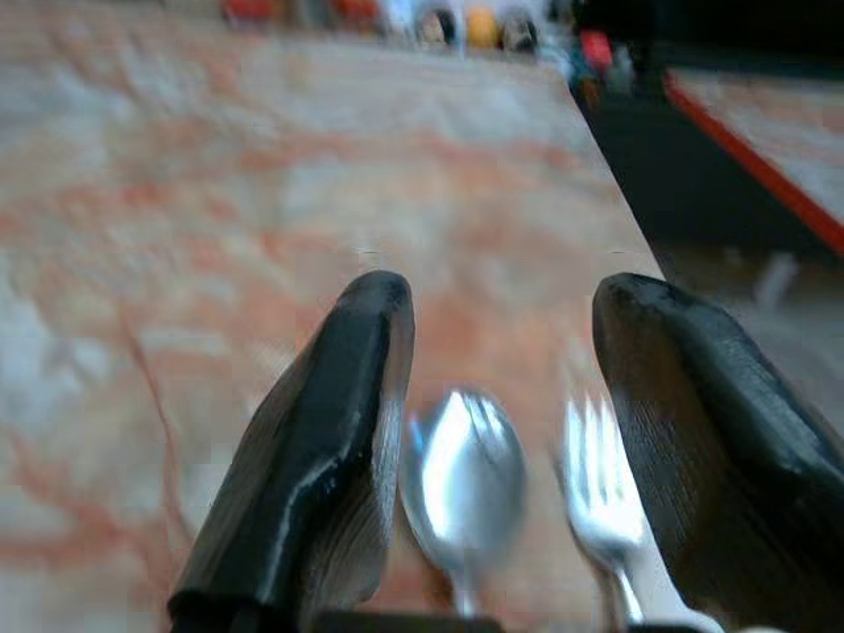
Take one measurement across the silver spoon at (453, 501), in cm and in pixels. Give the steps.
Actual span ≈ 3.6 cm
Edge pixels: (402, 501), (524, 501)
Span in the image = 524 - 402 = 122 px
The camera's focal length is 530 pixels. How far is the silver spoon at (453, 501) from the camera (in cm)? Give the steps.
Distance from the camera = focal length × actual span / span in the image = 530 × 3.6 / 122 = 15.6 cm
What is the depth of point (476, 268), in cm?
27.4
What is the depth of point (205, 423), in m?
0.186
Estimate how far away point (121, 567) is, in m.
0.147
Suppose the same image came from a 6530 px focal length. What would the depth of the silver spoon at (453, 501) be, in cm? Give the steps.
Distance from the camera = focal length × actual span / span in the image = 6530 × 3.6 / 122 = 192.7 cm
